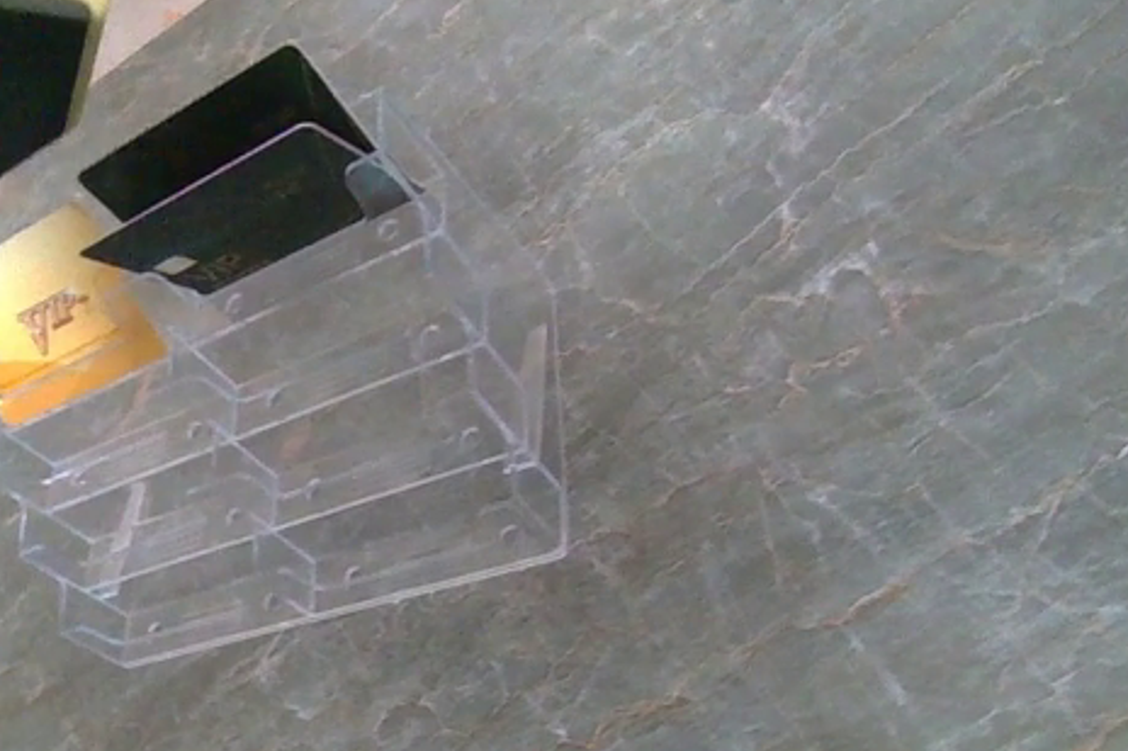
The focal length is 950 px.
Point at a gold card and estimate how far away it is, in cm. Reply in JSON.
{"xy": [42, 324], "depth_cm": 32.3}
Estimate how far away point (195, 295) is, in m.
0.297
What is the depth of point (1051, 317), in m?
0.238
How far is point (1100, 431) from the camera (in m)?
0.222
